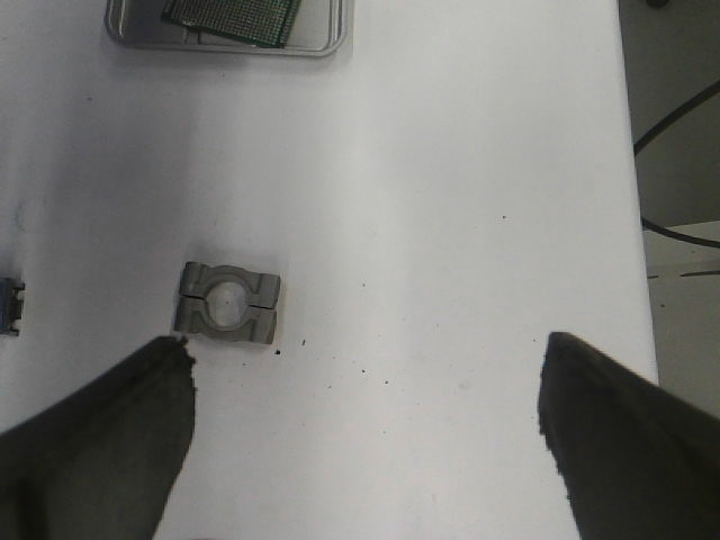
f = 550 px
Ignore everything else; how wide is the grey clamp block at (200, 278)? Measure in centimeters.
around 5.1 centimeters
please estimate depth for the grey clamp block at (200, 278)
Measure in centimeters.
around 30.0 centimeters
